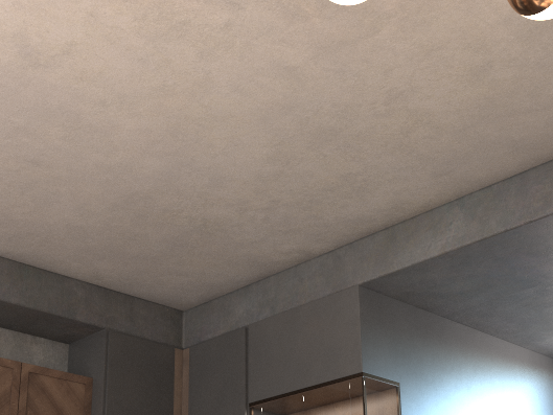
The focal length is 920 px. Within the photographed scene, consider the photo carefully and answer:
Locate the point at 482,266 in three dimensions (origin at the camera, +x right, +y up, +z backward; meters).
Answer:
(1.20, -0.35, -5.51)

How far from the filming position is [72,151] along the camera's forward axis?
4807mm

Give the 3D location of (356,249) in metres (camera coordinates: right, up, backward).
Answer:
(0.50, -0.27, -5.84)

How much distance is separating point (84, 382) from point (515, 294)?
2.93m

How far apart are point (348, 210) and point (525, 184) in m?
1.00

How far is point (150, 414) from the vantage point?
6358 millimetres

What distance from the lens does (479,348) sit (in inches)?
255

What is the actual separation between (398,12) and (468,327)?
10.3 ft

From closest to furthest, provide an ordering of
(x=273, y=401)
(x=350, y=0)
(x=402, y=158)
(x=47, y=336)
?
(x=350, y=0)
(x=402, y=158)
(x=273, y=401)
(x=47, y=336)

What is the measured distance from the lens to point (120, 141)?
4.74m

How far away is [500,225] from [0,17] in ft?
9.18

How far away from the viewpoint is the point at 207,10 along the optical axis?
152 inches

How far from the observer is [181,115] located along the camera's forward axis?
4541mm

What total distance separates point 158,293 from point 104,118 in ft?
7.60

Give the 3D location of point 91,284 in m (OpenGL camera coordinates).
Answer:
(-1.30, -0.54, -6.42)

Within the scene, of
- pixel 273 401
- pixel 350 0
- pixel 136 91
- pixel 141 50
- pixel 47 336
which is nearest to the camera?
pixel 350 0

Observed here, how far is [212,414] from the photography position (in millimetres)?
6311

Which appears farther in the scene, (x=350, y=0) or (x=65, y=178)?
(x=65, y=178)

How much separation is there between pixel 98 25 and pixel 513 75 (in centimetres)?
185

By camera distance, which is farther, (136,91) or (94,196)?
(94,196)

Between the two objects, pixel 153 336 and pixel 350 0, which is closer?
pixel 350 0

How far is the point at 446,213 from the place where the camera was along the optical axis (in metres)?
5.41

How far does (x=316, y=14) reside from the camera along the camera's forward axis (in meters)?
3.90
